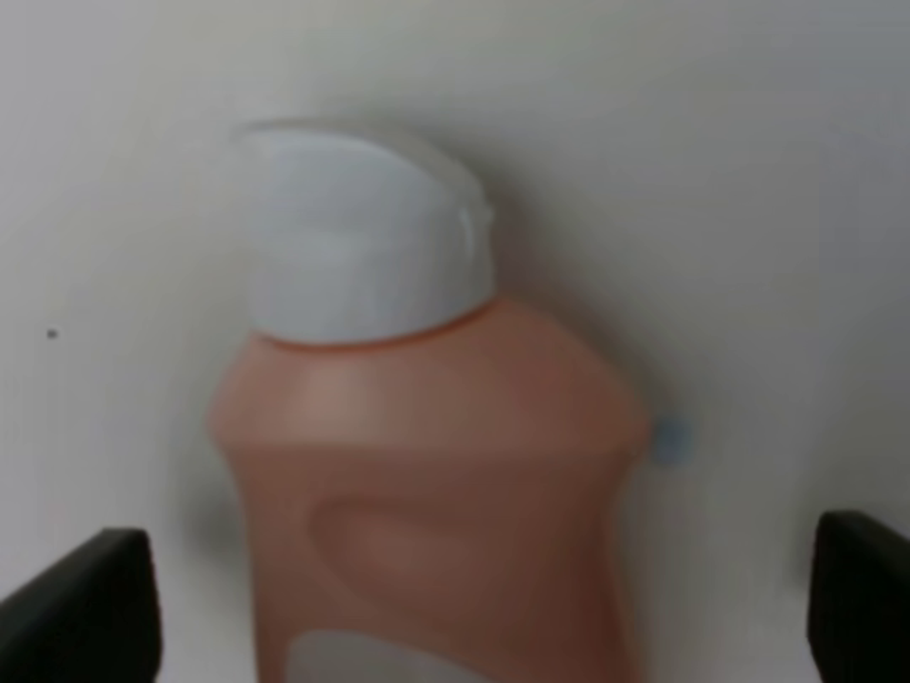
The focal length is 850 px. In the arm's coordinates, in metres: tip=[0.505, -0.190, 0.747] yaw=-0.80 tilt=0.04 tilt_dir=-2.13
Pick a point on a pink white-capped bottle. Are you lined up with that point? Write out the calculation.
Pink white-capped bottle: pixel (431, 448)
Where the gripper would land: (488, 569)
Offset right in the image: about -0.007 m
Offset up in the image: about 0.023 m
Image right, in the arm's axes = (cos(yaw), sin(yaw)) = (cos(-0.80), sin(-0.80)) = (0.697, -0.717)
Image up, in the arm's axes = (-sin(yaw), cos(yaw)) = (0.717, 0.697)
Move = offset right * image right + offset up * image up = -0.007 * (0.697, -0.717) + 0.023 * (0.717, 0.697) = (0.012, 0.021) m
Target = tip + move = (0.505, -0.190) + (0.012, 0.021) = (0.517, -0.169) m
Distance to move = sqrt(0.012^2 + 0.021^2) = 0.024 m
Lined up (within 0.02 m)? 0.024 >= 0.02, so no
